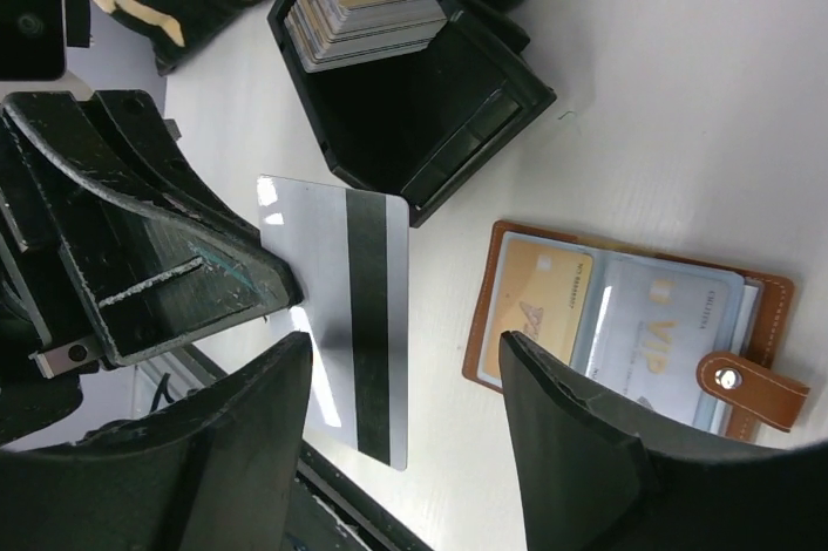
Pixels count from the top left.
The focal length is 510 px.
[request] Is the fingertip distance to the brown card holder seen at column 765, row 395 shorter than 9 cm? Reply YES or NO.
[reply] NO
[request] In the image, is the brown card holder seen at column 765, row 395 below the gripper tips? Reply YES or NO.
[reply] YES
